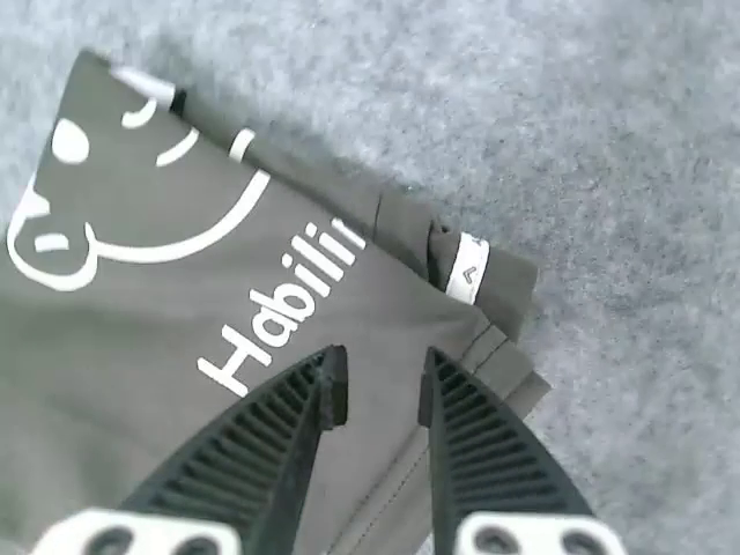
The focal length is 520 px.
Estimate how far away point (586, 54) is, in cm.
17.8
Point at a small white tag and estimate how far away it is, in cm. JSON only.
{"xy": [468, 268], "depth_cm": 17.0}
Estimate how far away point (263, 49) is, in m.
0.176
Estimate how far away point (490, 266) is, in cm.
17.3
